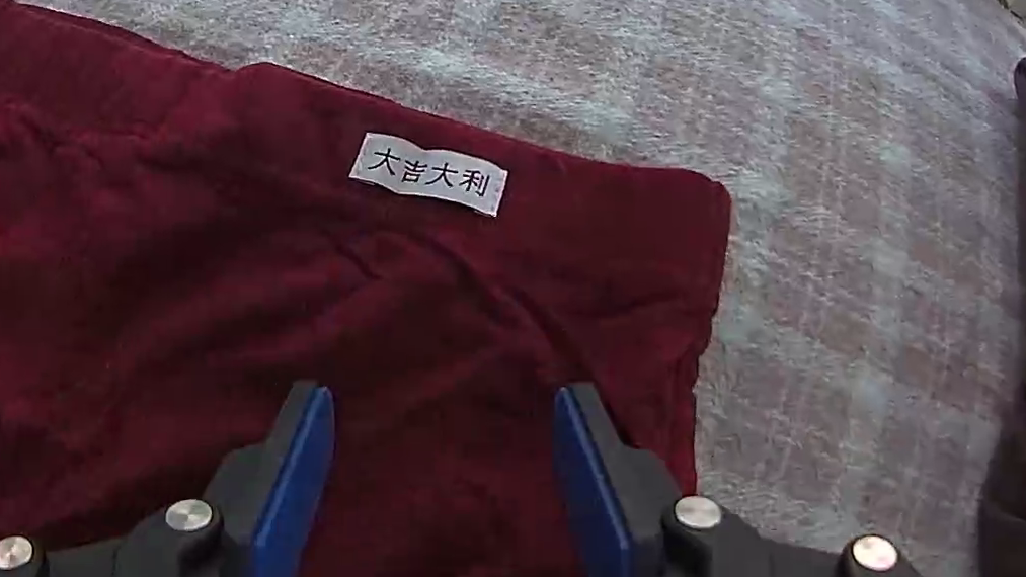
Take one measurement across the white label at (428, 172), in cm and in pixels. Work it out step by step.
Physical span: about 3.5 cm
Edges: (358, 155), (502, 191)
Span in the image = sqrt((502 - 358)^2 + (191 - 155)^2) = 148 px
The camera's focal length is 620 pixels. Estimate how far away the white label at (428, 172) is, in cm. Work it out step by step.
Depth = focal length * physical span / span in the image = 620 * 3.5 / 148 = 14.7 cm
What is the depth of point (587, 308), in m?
0.132
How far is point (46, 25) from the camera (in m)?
0.170
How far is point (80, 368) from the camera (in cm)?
12.3
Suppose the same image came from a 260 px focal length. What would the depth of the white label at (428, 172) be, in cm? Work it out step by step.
Depth = focal length * physical span / span in the image = 260 * 3.5 / 148 = 6.1 cm
